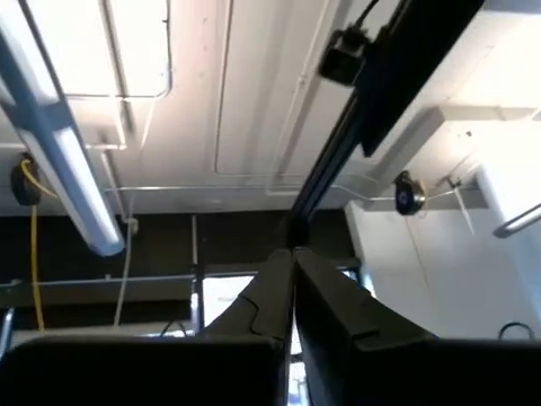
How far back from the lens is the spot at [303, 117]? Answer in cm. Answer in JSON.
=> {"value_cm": 236.5}
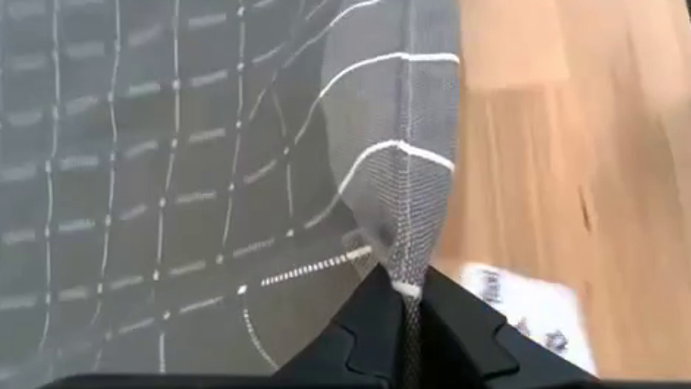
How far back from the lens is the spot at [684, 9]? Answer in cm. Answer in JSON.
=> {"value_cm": 20.5}
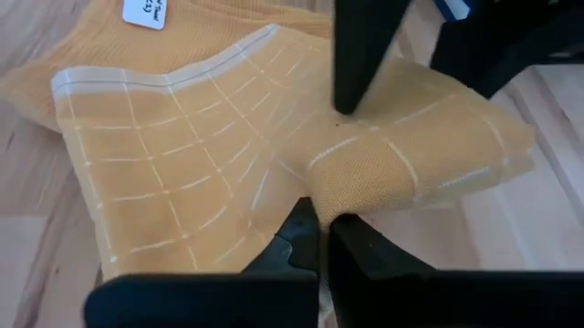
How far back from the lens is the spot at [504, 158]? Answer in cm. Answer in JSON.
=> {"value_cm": 10.1}
